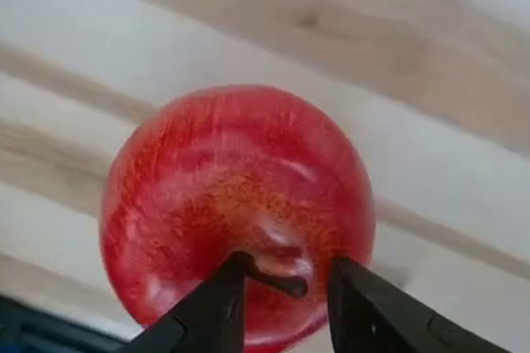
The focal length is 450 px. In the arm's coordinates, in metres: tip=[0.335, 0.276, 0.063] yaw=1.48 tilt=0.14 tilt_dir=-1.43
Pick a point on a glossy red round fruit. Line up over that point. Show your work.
Glossy red round fruit: pixel (239, 205)
Where the gripper would land: (288, 275)
Offset right in the image ≈ -0.012 m
Offset up in the image ≈ 0.019 m
Image right, in the arm's axes = (cos(yaw), sin(yaw)) = (cos(1.48), sin(1.48)) = (0.091, 0.996)
Image up, in the arm's axes = (-sin(yaw), cos(yaw)) = (-0.996, 0.091)
Move = offset right * image right + offset up * image up = -0.012 * (0.091, 0.996) + 0.019 * (-0.996, 0.091) = (-0.020, -0.010) m
Target = tip + move = (0.335, 0.276) + (-0.020, -0.010) = (0.315, 0.266) m
Length of the move = sqrt((-0.020)^2 + (-0.010)^2) = 0.022 m
Lined up before moving (within 0.02 m)? 0.022 >= 0.02, so no
